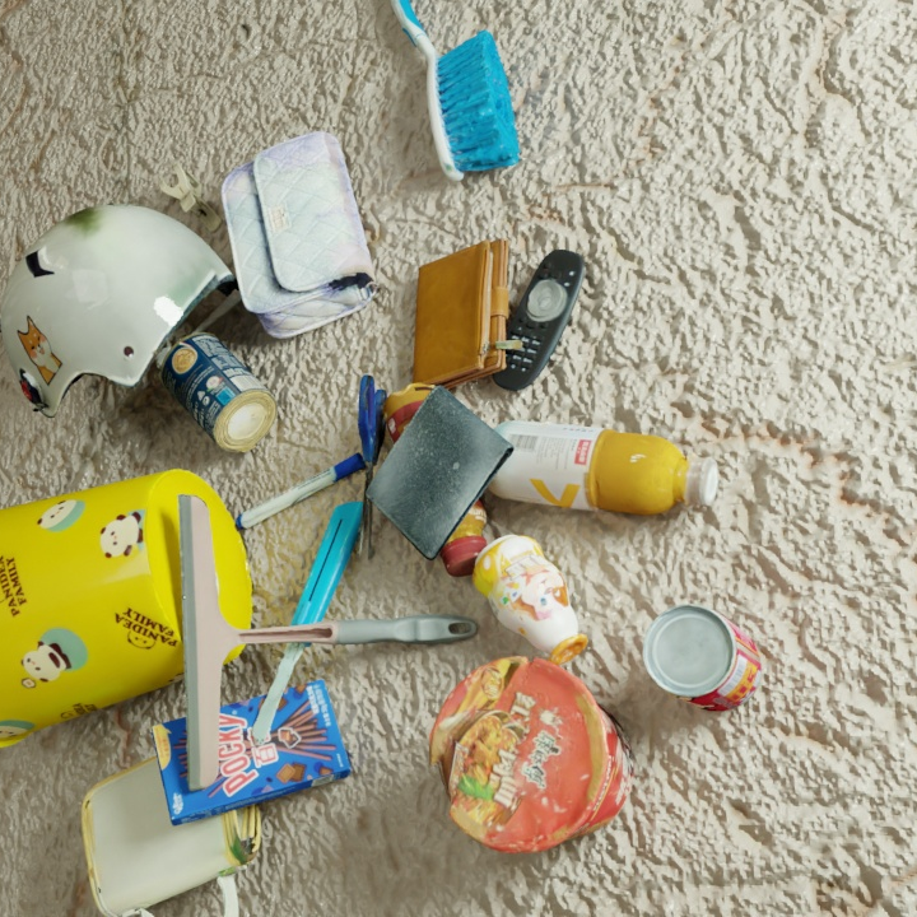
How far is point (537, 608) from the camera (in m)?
0.912
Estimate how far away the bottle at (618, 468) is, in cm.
94.6
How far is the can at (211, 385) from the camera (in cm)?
117.5
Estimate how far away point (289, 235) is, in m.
1.144
